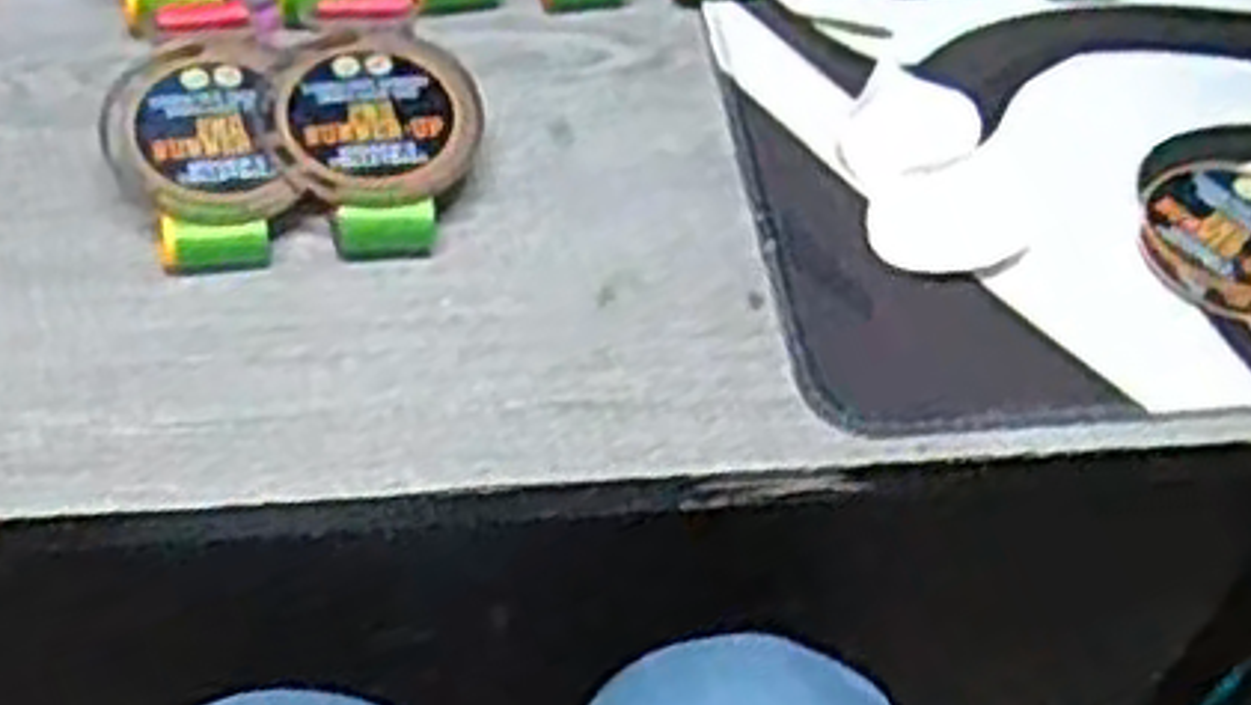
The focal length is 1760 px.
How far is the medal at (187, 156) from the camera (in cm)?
49.2
